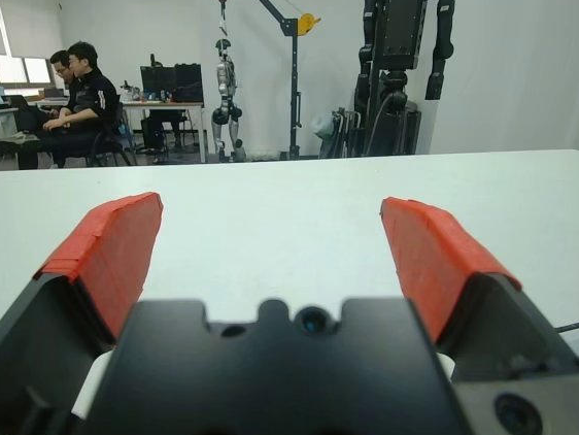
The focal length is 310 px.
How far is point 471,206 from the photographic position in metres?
0.424

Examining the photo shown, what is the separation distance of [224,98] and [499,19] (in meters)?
2.283

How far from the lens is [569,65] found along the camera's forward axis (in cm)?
265.3

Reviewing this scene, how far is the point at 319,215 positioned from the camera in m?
0.382

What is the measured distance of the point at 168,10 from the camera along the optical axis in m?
3.550

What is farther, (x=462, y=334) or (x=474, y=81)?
(x=474, y=81)

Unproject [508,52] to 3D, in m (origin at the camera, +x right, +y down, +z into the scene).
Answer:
(1.761, -1.330, 2.617)

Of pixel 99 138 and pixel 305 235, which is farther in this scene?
pixel 99 138

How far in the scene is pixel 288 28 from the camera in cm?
220.0

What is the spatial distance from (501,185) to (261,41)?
9.379 ft

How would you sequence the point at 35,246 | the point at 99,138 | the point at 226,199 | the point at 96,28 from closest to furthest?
1. the point at 35,246
2. the point at 226,199
3. the point at 99,138
4. the point at 96,28

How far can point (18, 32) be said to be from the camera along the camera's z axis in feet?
11.309

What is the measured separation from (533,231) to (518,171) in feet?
1.171

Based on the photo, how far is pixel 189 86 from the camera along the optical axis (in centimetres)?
347.9

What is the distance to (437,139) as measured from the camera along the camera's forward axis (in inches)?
112.86

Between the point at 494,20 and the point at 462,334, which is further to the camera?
the point at 494,20

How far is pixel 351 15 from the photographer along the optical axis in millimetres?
2730

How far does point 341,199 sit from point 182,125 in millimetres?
3725

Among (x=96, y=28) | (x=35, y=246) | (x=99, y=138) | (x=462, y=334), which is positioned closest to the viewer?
(x=462, y=334)

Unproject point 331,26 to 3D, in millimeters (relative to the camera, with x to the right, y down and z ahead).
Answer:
(354, -1635, 2752)

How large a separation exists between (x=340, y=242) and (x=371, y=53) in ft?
5.420

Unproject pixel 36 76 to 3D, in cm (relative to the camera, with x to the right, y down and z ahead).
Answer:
(-312.4, -174.1, 370.2)

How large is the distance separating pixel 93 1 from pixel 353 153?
12.023 ft
